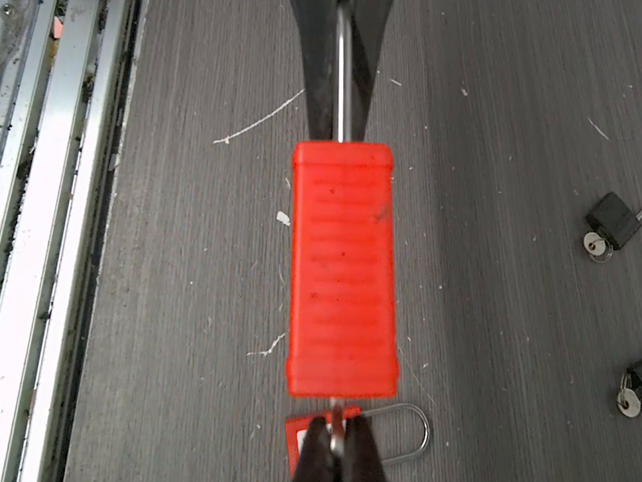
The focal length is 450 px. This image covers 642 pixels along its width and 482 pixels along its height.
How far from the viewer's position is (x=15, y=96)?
0.313 meters

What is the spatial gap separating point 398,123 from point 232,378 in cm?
20.7

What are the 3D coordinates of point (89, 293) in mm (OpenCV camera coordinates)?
(-150, 30, 304)

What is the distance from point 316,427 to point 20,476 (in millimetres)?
262

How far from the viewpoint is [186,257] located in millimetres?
306

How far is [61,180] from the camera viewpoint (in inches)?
12.05

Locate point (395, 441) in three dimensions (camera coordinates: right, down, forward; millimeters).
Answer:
(47, 115, 296)

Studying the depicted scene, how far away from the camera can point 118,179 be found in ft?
1.021

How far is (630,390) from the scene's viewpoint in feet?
1.022

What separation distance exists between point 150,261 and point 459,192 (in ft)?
0.735

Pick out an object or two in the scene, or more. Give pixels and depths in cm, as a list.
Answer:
- key (335,443): 8.8 cm

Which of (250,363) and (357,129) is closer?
(357,129)

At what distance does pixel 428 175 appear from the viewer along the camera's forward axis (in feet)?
1.094

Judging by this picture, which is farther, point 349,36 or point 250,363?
point 250,363

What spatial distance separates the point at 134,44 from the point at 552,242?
1.146ft

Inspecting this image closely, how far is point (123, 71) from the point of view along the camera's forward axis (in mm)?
330

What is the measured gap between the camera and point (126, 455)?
281 millimetres

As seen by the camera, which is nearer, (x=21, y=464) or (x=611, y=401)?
(x=21, y=464)
